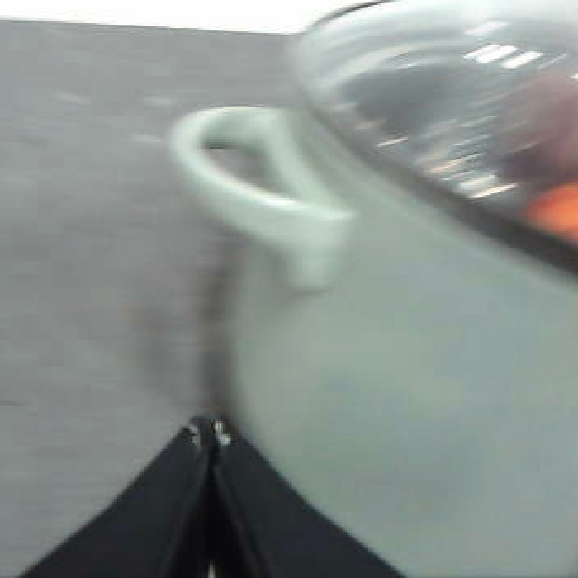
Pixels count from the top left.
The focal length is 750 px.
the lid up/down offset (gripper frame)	2.3 cm up
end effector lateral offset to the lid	15.4 cm right
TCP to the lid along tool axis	21.7 cm
